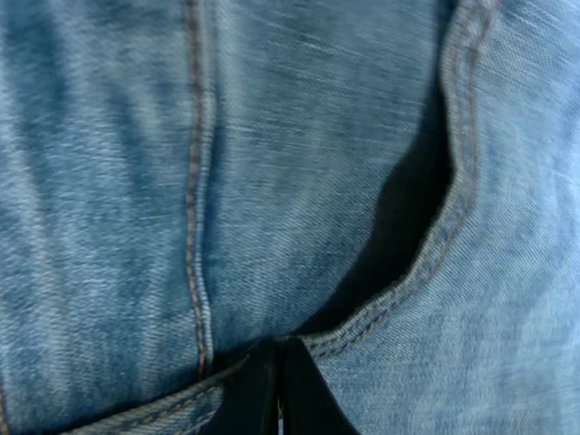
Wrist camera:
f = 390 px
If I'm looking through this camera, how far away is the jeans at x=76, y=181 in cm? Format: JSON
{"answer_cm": 7.6}
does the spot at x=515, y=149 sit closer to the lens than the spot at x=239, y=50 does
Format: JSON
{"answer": false}
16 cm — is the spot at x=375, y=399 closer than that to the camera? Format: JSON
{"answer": true}
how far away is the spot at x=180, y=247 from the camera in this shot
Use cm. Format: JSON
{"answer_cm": 8.7}
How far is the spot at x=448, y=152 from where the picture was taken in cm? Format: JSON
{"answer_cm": 11.8}
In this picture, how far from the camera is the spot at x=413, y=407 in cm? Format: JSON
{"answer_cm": 12.4}
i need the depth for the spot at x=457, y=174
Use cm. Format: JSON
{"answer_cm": 11.9}
